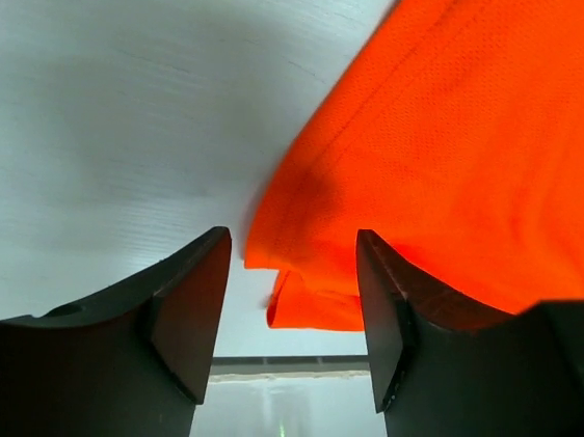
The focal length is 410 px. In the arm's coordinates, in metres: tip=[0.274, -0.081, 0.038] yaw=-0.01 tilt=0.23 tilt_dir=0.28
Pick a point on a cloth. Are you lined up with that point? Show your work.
Cloth: at (478, 138)
Where the gripper would land: (279, 187)
Gap right in the picture ≈ 0.077 m
Gap up in the picture ≈ 0.020 m
Picture right, in the arm's axes = (cos(yaw), sin(yaw)) = (cos(-0.01), sin(-0.01)) = (1.000, -0.010)
Picture up, in the arm's axes = (-sin(yaw), cos(yaw)) = (0.010, 1.000)
Move = gap right × picture right + gap up × picture up = 0.077 × (1.000, -0.010) + 0.020 × (0.010, 1.000) = (0.077, 0.019) m
Target = tip + move = (0.274, -0.081) + (0.077, 0.019) = (0.351, -0.062) m
Distance to move = √(0.077² + 0.019²) = 0.079 m
Lined up (within 0.02 m)? 0.079 ≥ 0.02, so no
